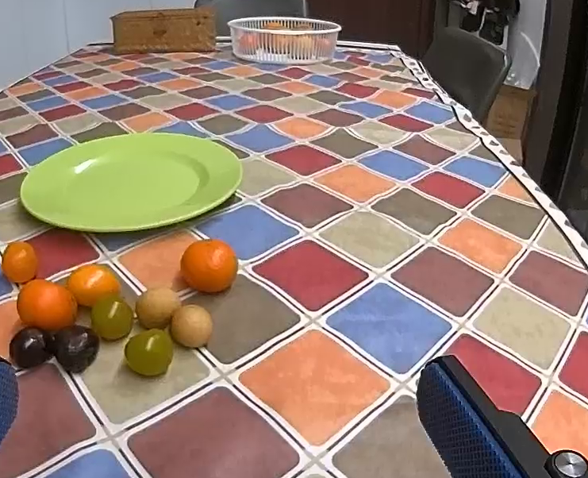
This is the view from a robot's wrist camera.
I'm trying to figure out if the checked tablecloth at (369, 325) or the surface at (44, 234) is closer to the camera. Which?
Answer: The checked tablecloth at (369, 325).
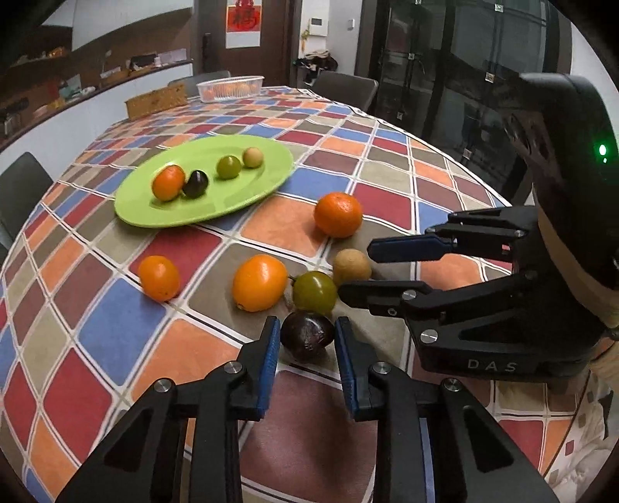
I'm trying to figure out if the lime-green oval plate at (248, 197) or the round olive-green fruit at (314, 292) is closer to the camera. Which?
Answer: The round olive-green fruit.
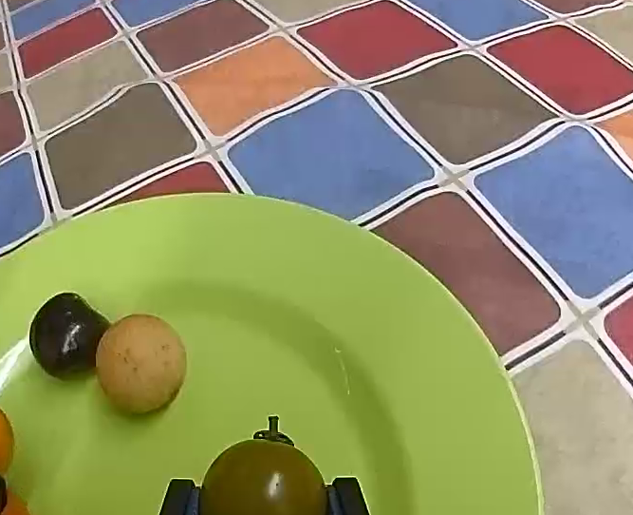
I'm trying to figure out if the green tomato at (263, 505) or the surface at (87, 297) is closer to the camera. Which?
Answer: The green tomato at (263, 505).
